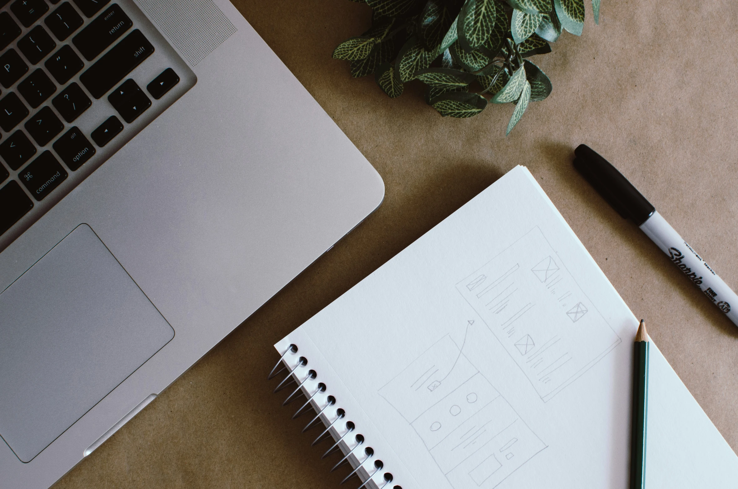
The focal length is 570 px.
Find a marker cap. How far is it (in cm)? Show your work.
Pixel: (612, 185)
Edge pixels: (575, 149), (647, 218)
Span in the image = sqrt((647 - 575)**2 + (218 - 149)**2) = 100 px
Physical span ~ 5.5 cm
Depth = focal length * physical span / span in the image = 570 * 5.5 / 100 = 31.4 cm
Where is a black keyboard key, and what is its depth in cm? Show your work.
Pixel: (116, 64)
Edge pixels: (87, 89), (145, 38)
Span in the image = sqrt((145 - 87)**2 + (89 - 38)**2) = 77 px
Physical span ~ 3.9 cm
Depth = focal length * physical span / span in the image = 570 * 3.9 / 77 = 28.9 cm
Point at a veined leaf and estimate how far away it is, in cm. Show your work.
Pixel: (444, 77)
Edge pixels: (415, 75), (473, 79)
Span in the image = sqrt((473 - 415)**2 + (79 - 75)**2) = 58 px
Physical span ~ 2.9 cm
Depth = focal length * physical span / span in the image = 570 * 2.9 / 58 = 28.5 cm
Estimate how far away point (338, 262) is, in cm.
31.9
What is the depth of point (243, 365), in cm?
31.4
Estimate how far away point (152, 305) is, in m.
0.29
